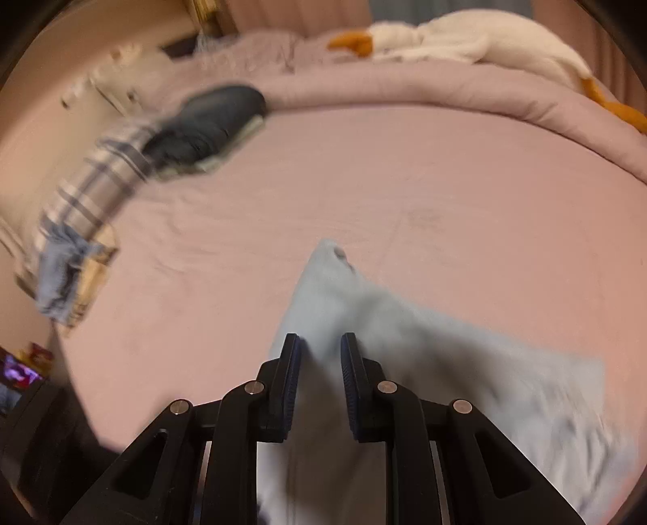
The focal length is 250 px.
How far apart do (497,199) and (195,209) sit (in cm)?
37.2

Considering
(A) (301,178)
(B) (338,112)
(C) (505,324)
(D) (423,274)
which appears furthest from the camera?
(B) (338,112)

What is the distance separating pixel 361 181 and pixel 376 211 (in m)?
0.055

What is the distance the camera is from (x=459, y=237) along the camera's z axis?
0.168 meters

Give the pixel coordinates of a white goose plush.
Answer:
[464, 36]

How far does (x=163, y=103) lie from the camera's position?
0.484 m

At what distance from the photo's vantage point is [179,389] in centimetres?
17.0

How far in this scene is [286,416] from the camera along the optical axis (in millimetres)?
75

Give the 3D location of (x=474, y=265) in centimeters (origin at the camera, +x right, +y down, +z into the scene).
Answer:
(10.8, -0.6, 15.1)

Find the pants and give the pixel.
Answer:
(404,343)

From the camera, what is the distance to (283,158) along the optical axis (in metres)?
0.337

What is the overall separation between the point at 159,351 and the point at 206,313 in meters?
0.068

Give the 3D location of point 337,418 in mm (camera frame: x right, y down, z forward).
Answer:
(9, 80, 122)

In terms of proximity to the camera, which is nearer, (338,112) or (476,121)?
(476,121)

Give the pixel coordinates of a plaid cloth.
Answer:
(93, 181)

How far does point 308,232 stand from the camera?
0.227 meters

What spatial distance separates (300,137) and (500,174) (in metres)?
0.305

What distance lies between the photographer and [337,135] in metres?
0.333

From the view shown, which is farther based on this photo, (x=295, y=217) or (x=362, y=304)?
(x=295, y=217)

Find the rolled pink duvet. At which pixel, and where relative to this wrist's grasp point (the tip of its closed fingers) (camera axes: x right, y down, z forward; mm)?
[404,89], offset (142, -357, 195)

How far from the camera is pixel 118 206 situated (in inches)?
16.19
